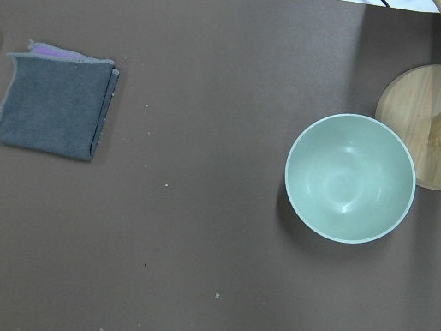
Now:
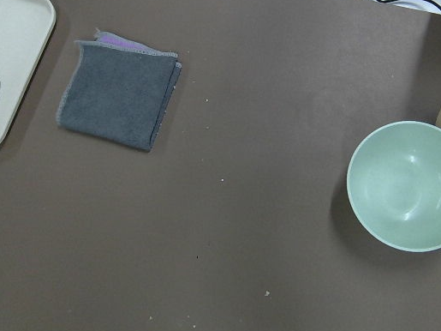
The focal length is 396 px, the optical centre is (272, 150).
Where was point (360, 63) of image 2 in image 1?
[298, 59]
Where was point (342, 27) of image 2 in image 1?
[279, 23]
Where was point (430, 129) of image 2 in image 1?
[365, 121]
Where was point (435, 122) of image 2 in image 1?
[374, 112]
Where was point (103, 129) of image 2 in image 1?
[41, 142]
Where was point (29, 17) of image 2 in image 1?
out of view
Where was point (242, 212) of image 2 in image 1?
[188, 216]
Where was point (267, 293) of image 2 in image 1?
[217, 295]
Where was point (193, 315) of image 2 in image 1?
[143, 323]
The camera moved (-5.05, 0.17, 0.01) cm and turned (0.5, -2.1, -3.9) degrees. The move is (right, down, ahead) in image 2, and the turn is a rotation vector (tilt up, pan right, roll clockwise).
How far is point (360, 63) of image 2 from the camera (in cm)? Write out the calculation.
Match in image 1: (298, 59)
Lens distortion: small
With the camera's turn undone = (298, 59) rotated by (-0.5, 2.1, 3.9) degrees = (319, 65)
Shift in x = 319 − 360 = -41 px
Pixels from centre = 319 − 272 = 47 px
Depth = (focal length × move right − pixels from centre × move ahead) ÷ shift = (396 × (-5.05) − 47 × 0.01) ÷ (-41) = (-1999.8 − 0.47) ÷ (-41) = -2000.27 ÷ (-41) = 48.8 cm
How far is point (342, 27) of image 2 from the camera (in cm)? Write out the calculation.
Match in image 1: (279, 23)
Lens distortion: small
With the camera's turn undone = (279, 23) rotated by (-0.5, 2.1, 3.9) degrees = (302, 28)
Shift in x = 302 − 342 = -40 px
Pixels from centre = 302 − 272 = 30 px
Depth = (focal length × move right − pixels from centre × move ahead) ÷ shift = (396 × (-5.05) − 30 × 0.01) ÷ (-40) = (-1999.8 − 0.3) ÷ (-40) = -2000.1 ÷ (-40) = 50.0 cm
